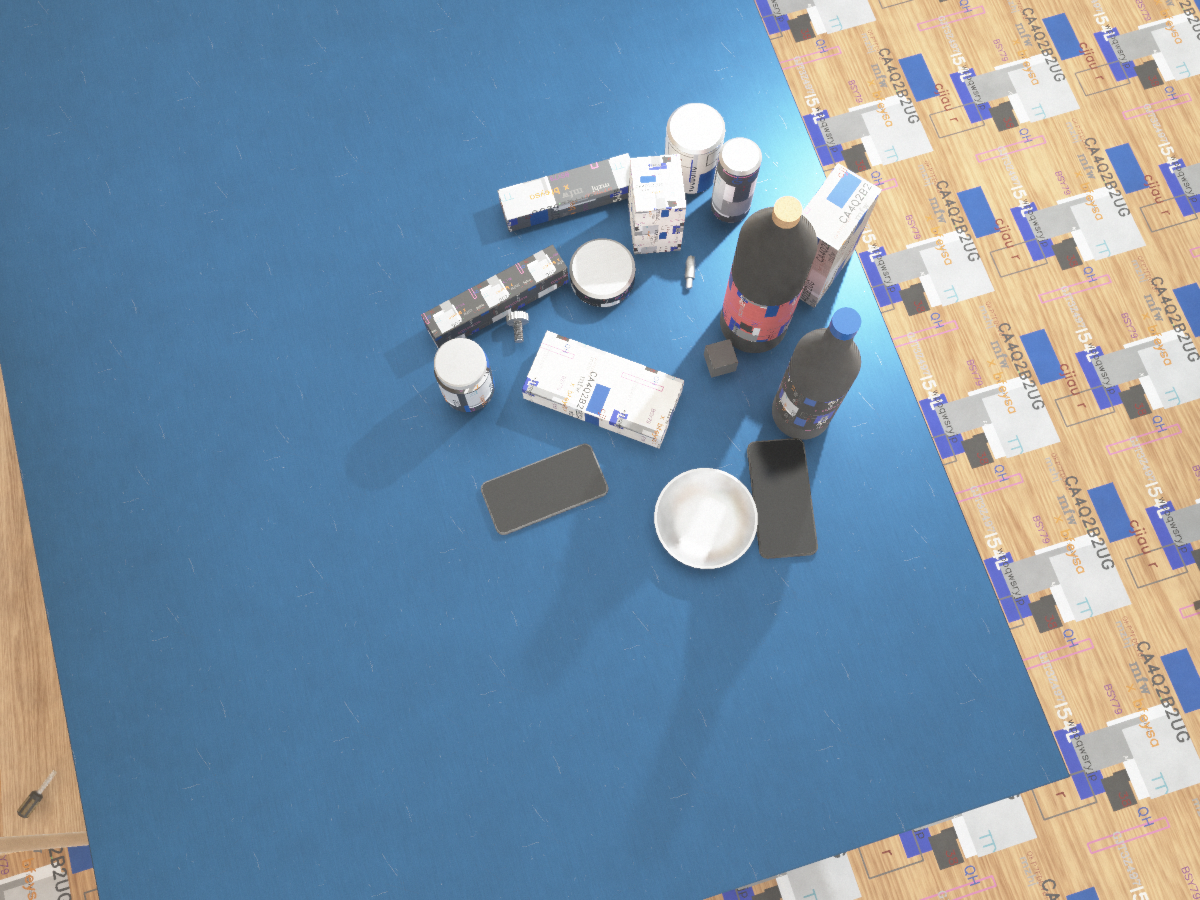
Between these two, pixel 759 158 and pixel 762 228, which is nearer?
pixel 762 228

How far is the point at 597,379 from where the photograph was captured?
150.0 cm

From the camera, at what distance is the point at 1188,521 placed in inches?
83.70

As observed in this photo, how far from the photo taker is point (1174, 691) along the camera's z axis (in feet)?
6.708

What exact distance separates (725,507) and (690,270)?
317mm

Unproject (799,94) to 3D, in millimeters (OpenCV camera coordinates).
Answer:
(393, -700, 2369)

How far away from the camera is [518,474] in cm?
149.7

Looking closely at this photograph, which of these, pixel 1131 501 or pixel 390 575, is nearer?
pixel 390 575

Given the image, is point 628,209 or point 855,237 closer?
point 855,237

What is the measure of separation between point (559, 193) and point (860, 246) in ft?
2.928

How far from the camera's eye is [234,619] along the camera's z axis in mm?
1458

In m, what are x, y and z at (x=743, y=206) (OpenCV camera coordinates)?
(0.186, -0.315, 1.557)

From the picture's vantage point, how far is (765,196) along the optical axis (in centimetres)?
161.0

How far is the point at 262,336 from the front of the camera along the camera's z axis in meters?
1.560

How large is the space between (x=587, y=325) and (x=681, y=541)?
309 mm

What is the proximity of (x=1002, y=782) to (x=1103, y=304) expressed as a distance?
116.8 centimetres

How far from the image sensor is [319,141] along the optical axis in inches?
64.48
